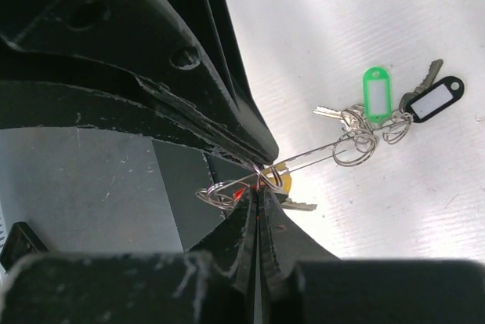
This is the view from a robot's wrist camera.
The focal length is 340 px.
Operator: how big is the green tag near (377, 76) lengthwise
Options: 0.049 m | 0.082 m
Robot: 0.049 m
